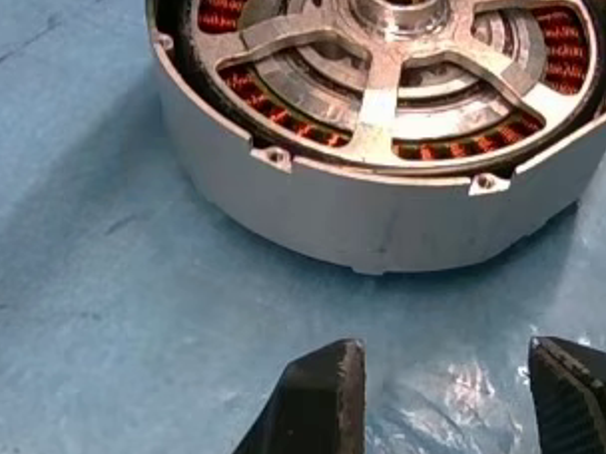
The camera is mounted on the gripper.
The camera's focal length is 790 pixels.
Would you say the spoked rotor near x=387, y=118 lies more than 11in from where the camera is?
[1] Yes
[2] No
2
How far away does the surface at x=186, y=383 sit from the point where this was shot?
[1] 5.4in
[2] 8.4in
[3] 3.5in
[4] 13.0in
1
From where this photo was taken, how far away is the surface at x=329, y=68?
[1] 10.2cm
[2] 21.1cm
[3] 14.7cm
3
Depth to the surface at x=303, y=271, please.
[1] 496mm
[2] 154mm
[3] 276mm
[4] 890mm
2
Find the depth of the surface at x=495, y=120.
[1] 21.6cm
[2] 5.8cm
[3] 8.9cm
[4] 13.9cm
4
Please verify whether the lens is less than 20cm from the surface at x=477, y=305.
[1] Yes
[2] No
1
